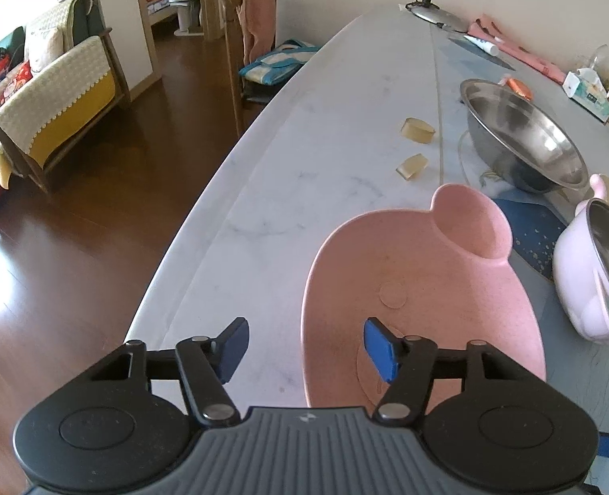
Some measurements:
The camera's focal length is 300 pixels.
nearer the camera, the surface at <109, 55> or the pink bear-shaped plate at <426, 290>: The pink bear-shaped plate at <426, 290>
measured distance the surface at <248, 77> to the wide steel basin at <518, 134>: 77.4 centimetres
depth at the chair at <234, 59>: 76.8 centimetres
measured depth of the wide steel basin at <518, 134>: 31.1 centimetres
the surface at <101, 260> depth from viewpoint: 99.9 centimetres
the surface at <248, 77> camera range: 80.9 centimetres
proximity winner the surface at <79, 253> vs the surface at <393, 172>: The surface at <393, 172>
lens-to-surface at <85, 70> distance: 101.5 centimetres
